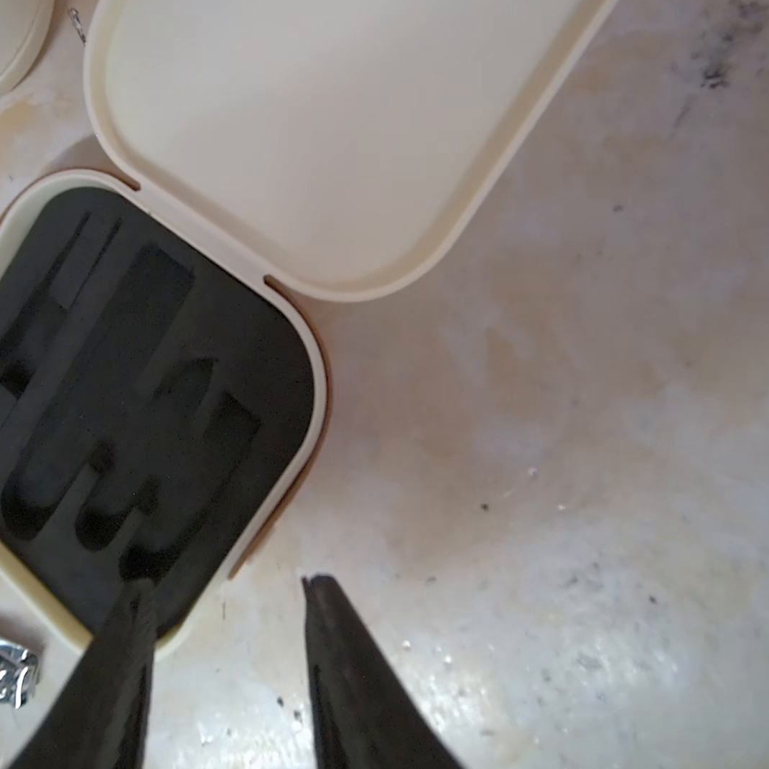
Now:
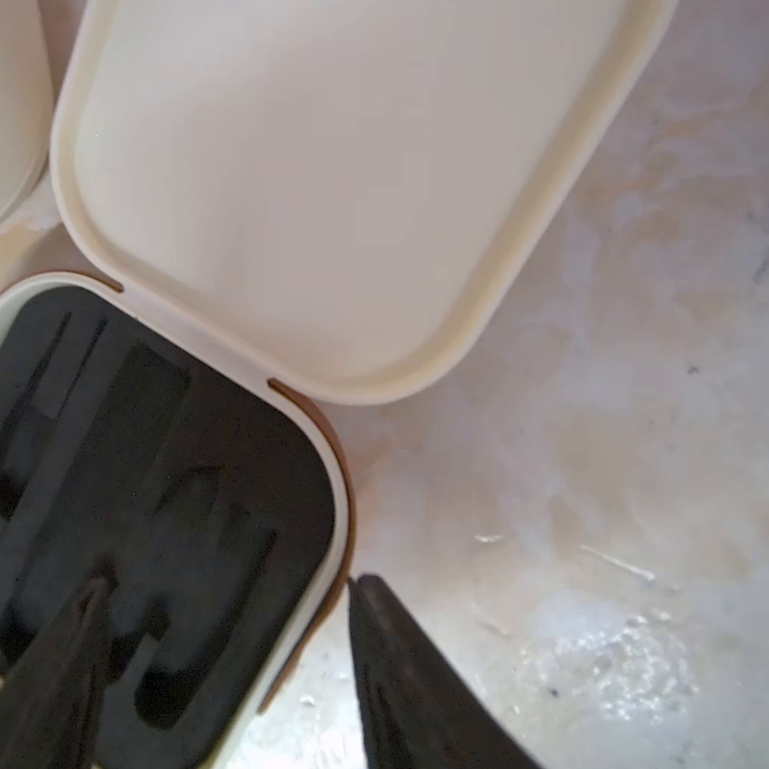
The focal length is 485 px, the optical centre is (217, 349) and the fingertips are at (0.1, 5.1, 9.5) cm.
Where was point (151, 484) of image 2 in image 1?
[150, 374]
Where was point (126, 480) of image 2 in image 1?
[128, 369]
